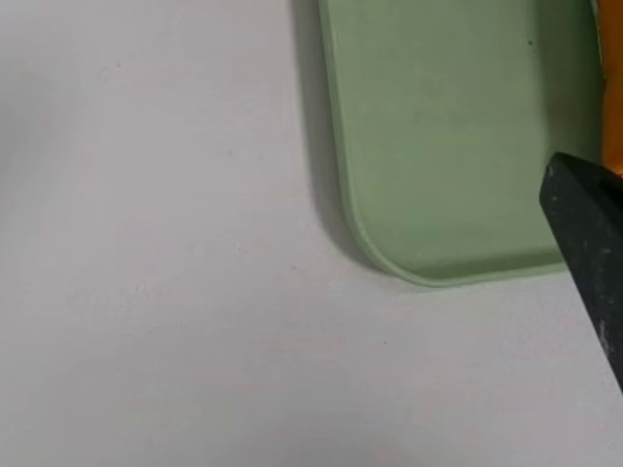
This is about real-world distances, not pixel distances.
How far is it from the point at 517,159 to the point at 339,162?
0.239 ft

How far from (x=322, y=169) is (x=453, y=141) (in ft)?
0.172

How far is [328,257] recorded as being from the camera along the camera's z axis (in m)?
0.279

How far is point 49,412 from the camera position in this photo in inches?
9.56

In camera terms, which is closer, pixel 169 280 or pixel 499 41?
pixel 169 280

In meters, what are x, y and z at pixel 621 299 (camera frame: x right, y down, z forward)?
(0.041, 0.009, 0.113)

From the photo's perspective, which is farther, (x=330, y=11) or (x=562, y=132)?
(x=562, y=132)

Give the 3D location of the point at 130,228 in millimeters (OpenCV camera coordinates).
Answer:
(-61, -2, 254)

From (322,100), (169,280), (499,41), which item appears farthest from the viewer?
(499,41)

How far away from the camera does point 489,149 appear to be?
0.302 meters

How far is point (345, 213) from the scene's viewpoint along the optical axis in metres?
0.278

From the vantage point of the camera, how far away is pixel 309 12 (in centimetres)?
27.9

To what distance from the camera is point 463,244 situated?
0.297 metres

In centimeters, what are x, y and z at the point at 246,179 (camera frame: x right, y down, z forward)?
(-2.3, -1.9, 26.9)

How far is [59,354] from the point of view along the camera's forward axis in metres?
0.244

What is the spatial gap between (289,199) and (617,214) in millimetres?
167

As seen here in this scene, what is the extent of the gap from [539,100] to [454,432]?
0.423 feet

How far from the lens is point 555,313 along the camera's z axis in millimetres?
311

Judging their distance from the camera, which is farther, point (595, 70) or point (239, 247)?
point (595, 70)

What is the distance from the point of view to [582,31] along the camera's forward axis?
31.8 cm

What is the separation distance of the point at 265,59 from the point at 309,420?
0.417 feet

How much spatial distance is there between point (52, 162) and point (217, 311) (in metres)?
0.075

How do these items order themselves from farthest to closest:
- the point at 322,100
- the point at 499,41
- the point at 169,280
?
the point at 499,41
the point at 322,100
the point at 169,280
